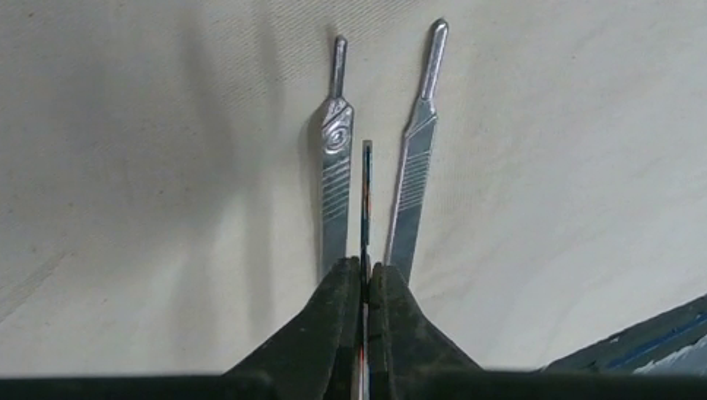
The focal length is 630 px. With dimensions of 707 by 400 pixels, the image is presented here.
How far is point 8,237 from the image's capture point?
0.446 ft

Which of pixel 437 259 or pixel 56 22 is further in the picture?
pixel 437 259

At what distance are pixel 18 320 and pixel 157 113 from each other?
0.066m

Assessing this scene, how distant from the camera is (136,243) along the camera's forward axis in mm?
154

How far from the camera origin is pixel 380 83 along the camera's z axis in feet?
0.502

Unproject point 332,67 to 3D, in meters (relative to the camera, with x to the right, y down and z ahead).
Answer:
(-0.005, -0.030, 0.143)

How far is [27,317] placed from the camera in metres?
0.155

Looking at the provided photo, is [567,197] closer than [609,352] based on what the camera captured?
Yes

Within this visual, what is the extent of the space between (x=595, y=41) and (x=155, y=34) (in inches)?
4.89

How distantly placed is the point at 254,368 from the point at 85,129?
0.069 metres

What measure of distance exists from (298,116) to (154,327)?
0.254ft

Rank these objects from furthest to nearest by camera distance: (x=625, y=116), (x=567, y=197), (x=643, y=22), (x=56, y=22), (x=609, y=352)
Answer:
(x=609, y=352) → (x=567, y=197) → (x=625, y=116) → (x=643, y=22) → (x=56, y=22)

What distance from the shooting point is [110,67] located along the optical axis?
11.9 cm

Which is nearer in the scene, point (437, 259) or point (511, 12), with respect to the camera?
point (511, 12)

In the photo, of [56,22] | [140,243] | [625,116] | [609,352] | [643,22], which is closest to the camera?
[56,22]

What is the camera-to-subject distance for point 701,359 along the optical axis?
0.600m

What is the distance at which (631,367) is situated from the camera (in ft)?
1.573

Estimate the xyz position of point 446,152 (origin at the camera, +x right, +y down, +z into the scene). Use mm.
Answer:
(27, -14, 185)

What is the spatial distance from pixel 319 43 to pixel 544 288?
0.196 metres

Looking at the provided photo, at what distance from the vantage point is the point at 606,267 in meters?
0.309

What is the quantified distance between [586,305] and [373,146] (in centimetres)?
21.7

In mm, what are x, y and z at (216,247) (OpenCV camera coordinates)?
(-36, 13, 168)

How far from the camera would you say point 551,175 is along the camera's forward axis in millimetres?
221
